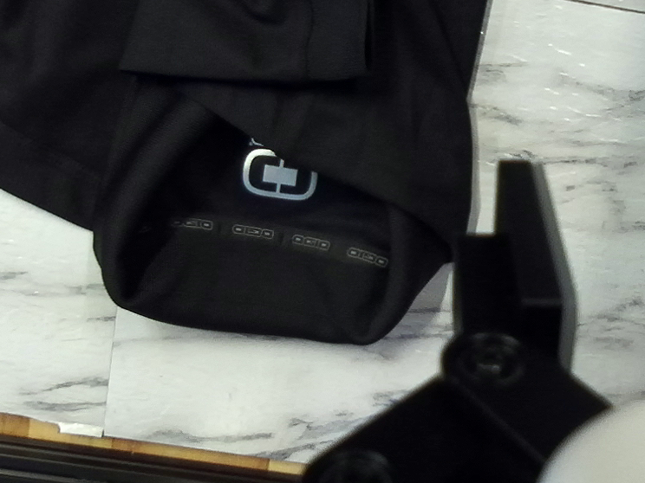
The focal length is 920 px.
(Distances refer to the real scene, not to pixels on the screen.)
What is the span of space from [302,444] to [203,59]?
0.221 m

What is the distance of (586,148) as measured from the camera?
46.3cm

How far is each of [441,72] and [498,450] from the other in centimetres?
36.8

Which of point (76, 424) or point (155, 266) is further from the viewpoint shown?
point (76, 424)

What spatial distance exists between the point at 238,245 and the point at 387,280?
78 mm

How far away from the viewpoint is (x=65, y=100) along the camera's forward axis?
1.513 ft

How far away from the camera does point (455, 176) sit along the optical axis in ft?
1.520

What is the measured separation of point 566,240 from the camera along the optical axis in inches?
18.90

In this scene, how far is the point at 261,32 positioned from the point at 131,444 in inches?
9.51

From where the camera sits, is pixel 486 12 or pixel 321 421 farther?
pixel 321 421

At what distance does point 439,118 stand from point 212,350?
0.581 feet

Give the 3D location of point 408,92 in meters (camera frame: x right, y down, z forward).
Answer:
(0.043, -0.075, 0.451)

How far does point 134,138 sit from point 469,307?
0.362 metres

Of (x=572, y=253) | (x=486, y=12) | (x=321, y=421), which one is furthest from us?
(x=321, y=421)

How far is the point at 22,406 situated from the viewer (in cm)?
52.5

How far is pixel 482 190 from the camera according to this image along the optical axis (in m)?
0.475

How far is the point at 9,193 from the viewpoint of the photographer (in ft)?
1.578

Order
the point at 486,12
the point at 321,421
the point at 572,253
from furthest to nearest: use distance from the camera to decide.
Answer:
the point at 321,421 → the point at 572,253 → the point at 486,12

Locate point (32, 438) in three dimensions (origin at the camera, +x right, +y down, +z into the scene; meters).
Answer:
(-0.157, 0.107, 0.532)

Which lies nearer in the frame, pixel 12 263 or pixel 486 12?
pixel 486 12

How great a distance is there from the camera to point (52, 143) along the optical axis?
469mm

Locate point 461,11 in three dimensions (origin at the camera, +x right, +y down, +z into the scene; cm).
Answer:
(6.8, -11.3, 43.9)

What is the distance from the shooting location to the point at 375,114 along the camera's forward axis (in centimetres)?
45.2
